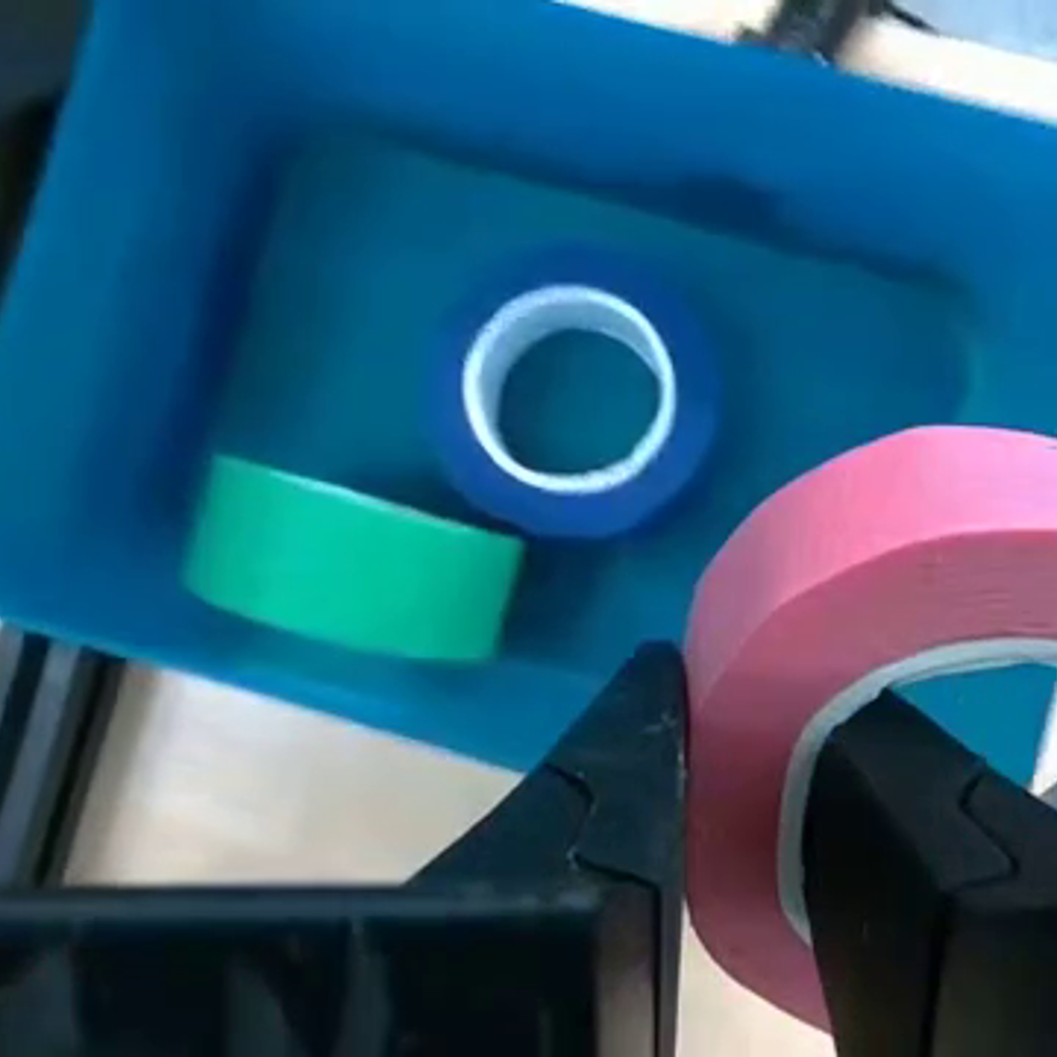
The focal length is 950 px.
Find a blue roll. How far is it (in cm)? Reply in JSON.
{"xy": [571, 289], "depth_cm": 20.3}
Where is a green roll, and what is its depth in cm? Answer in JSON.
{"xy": [350, 571], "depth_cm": 16.6}
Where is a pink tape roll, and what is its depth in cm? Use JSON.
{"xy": [970, 547], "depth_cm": 7.8}
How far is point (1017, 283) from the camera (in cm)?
19.5
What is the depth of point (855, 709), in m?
0.085
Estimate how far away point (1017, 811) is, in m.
0.067
